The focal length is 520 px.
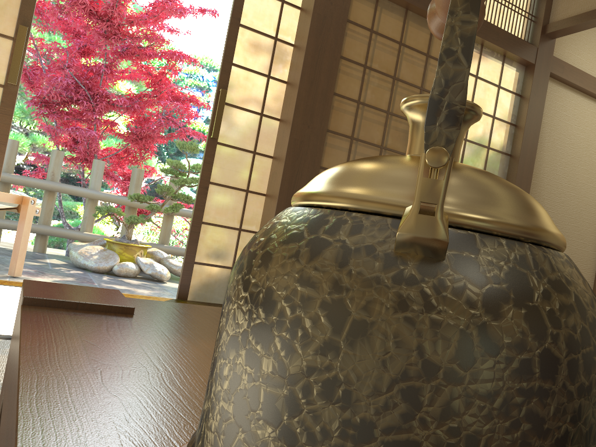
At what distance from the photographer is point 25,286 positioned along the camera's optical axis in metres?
0.67

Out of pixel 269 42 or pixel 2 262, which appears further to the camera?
pixel 2 262

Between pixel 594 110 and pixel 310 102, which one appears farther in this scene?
pixel 594 110

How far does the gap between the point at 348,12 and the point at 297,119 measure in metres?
0.80

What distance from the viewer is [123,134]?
595 cm

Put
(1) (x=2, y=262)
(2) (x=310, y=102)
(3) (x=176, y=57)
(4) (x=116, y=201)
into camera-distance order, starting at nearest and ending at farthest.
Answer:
(2) (x=310, y=102), (1) (x=2, y=262), (4) (x=116, y=201), (3) (x=176, y=57)

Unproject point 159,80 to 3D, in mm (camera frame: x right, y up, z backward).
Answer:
(-1704, 1754, -6337)

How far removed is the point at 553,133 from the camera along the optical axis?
4.44m

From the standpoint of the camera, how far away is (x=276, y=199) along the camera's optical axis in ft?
10.4

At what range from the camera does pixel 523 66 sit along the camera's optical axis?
13.9 ft

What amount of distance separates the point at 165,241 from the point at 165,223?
0.65 ft

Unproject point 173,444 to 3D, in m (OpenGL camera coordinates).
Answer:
(-0.07, -0.13, -0.31)

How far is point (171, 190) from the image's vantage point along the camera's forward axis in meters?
4.80

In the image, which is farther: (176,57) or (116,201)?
(176,57)

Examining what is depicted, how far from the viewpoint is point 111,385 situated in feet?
1.28

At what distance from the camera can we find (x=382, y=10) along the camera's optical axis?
140 inches

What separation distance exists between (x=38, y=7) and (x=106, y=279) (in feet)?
11.9

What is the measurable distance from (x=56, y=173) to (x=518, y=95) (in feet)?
14.2

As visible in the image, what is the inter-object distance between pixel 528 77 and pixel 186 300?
323 cm

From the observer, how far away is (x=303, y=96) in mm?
3215

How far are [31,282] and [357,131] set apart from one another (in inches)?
119

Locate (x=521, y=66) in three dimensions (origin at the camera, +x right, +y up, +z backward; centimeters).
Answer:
(184, 129, -424)

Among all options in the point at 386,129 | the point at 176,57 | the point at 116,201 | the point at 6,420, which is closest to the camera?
the point at 6,420
